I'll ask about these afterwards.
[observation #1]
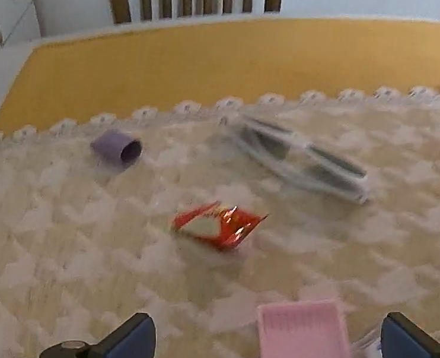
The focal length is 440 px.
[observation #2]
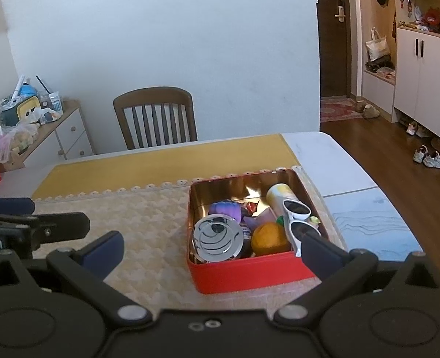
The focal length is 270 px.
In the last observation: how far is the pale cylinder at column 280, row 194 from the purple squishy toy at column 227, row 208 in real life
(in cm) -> About 8.6 cm, straight-line.
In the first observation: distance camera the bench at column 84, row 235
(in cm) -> It's 26.3 cm away.
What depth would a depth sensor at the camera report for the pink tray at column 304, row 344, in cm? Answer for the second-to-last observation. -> Approximately 20.3 cm.
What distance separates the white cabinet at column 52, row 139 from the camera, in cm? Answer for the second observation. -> About 98.0 cm.
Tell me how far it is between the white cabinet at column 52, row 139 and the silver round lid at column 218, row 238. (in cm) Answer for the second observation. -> It comes to 96.8 cm.
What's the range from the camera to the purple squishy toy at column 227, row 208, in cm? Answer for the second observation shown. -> 39.9 cm from the camera.
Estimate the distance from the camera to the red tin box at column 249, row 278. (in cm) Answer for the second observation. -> About 32.2 cm from the camera.
